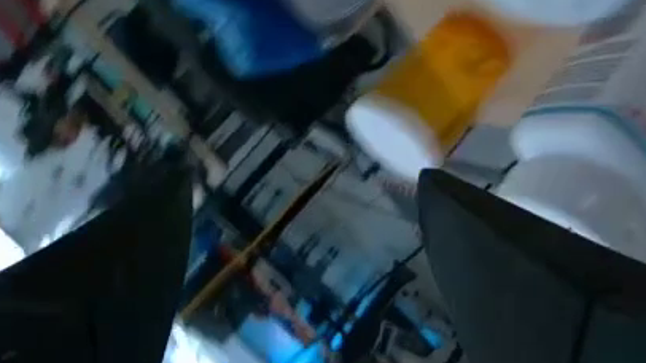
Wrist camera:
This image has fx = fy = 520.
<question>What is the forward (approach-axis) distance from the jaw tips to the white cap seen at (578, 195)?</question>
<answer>0.019m</answer>
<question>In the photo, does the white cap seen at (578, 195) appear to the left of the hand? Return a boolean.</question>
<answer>False</answer>
